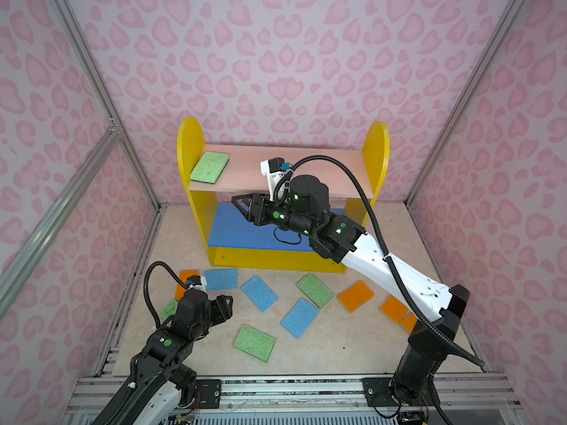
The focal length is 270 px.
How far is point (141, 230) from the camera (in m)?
1.163
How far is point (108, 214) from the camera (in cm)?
93.8
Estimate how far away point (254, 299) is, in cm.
92.3
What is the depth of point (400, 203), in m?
1.250
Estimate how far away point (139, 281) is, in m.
1.004
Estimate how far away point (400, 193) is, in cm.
124.1
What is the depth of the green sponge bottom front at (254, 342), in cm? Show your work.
Opposite edges: (236, 333), (271, 351)
Physical size ≈ 12.2 cm
Size in the image = √((271 − 236)² + (351 − 333)²) = 39 px
Depth = focal length × physical size / size in the image = 270 × 12.2 / 39 = 84.5 cm
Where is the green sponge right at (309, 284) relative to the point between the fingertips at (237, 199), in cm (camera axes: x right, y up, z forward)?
22.0, -27.3, 31.0
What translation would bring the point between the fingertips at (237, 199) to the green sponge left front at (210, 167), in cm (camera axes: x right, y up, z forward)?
-8.6, 9.7, 9.0
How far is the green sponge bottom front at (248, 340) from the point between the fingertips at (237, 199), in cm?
46.3
